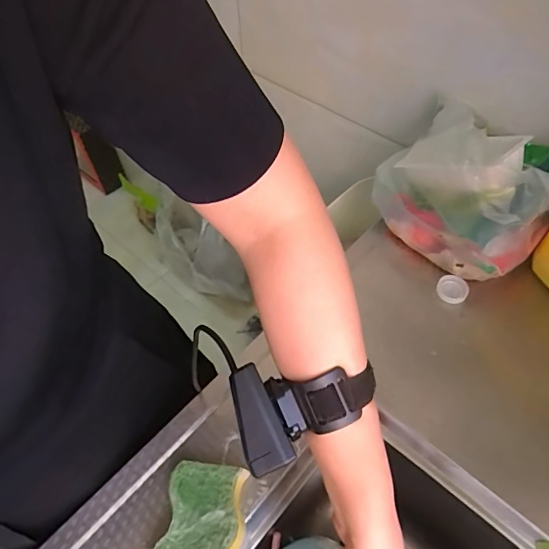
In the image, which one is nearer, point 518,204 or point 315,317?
point 315,317

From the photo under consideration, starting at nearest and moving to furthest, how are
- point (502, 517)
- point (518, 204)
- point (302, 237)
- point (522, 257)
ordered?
point (302, 237)
point (502, 517)
point (518, 204)
point (522, 257)

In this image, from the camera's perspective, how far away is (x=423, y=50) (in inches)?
26.11

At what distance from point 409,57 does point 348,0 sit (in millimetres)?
138

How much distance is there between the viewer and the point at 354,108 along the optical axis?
763mm

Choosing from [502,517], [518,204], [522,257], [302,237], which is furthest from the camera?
[522,257]

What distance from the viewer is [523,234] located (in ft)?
1.616

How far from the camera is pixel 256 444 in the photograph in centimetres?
28.6

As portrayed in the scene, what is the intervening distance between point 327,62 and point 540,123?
0.450m

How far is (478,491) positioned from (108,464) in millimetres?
376

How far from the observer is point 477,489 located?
17.09 inches

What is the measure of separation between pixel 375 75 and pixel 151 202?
0.986 metres

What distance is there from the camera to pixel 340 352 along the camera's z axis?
27.3cm

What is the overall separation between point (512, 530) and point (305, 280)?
1.175 ft

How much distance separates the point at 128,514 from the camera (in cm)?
43.0

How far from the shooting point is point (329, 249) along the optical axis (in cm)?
27.1

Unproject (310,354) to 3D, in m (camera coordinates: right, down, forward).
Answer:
(0.024, 0.051, 0.273)

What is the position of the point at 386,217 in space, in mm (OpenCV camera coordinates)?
(165, -84, 610)

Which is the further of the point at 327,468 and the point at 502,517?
the point at 502,517

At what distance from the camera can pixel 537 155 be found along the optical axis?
1.659 feet

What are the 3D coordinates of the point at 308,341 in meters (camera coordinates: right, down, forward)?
(0.022, 0.042, 0.271)

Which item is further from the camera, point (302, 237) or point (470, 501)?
point (470, 501)

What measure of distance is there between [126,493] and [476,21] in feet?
2.312
